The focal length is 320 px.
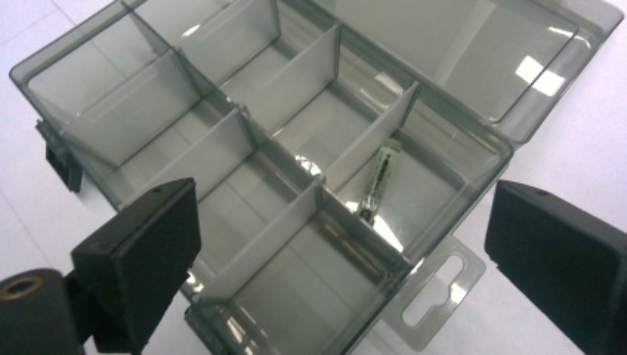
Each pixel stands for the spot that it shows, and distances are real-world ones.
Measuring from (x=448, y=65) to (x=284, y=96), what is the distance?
10.4 cm

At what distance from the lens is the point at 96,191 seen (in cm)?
17.5

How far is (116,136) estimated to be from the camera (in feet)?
0.531

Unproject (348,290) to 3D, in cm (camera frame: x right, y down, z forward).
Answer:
(1.7, 5.3, 15.0)

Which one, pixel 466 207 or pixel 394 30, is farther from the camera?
pixel 394 30

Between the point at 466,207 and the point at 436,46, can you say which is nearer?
the point at 466,207

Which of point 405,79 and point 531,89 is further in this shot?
point 531,89

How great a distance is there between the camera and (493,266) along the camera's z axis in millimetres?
153

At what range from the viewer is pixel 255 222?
0.537 ft

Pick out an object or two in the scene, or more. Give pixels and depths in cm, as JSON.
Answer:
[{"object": "small green-labelled battery", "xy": [379, 176], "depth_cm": 16.5}]

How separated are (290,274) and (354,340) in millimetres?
53

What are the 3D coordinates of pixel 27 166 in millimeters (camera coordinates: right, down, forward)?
(-163, -6, 182)

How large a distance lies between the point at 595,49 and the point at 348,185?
17.2 cm

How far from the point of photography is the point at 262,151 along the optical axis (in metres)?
0.172

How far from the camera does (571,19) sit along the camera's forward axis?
0.199 meters

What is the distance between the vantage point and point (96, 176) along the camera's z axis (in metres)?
0.135

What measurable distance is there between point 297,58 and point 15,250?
0.573ft

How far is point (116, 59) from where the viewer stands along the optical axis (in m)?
0.205
